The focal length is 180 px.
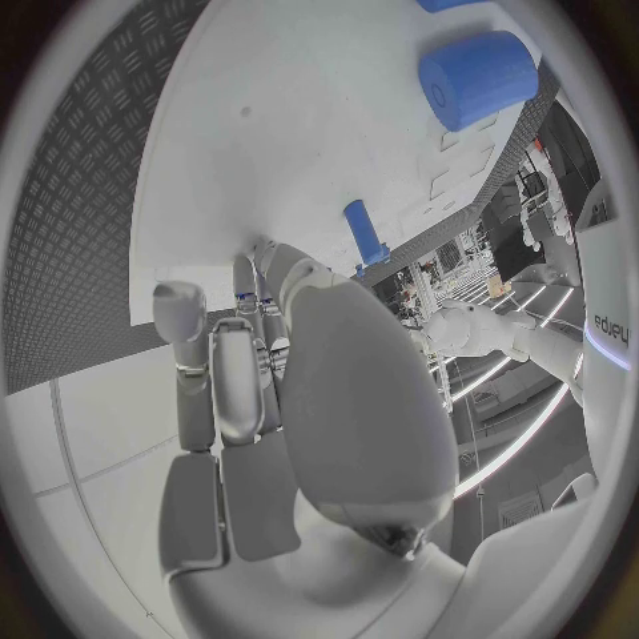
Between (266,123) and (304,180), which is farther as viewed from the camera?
(304,180)

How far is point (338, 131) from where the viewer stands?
6.6cm

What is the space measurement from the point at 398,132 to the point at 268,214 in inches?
3.47

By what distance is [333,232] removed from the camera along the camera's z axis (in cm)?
15.6

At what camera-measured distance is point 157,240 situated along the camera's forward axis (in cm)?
6.8

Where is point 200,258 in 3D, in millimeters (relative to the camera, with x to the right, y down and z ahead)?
(-74, -31, 102)

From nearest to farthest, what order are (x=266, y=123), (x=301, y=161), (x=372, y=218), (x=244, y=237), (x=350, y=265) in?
(x=266, y=123) → (x=301, y=161) → (x=244, y=237) → (x=372, y=218) → (x=350, y=265)

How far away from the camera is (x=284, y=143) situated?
63 mm

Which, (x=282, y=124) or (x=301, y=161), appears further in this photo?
(x=301, y=161)

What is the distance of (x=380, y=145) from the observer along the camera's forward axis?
0.082m

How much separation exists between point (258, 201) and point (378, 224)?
143mm

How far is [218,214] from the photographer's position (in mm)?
80

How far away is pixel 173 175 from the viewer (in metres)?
0.049

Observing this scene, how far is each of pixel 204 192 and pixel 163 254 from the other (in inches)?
1.66

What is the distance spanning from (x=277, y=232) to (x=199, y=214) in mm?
56

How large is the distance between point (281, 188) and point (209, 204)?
38 mm

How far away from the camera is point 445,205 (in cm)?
20.1

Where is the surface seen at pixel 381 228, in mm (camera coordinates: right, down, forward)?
(81, -86, 196)

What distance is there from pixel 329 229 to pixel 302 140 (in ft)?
0.282

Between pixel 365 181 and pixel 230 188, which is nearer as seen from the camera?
pixel 230 188

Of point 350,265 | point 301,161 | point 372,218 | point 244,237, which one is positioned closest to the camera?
point 301,161

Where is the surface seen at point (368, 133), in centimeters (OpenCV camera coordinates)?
(2.9, -7.7, 7.2)

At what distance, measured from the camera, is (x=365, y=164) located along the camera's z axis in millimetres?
92
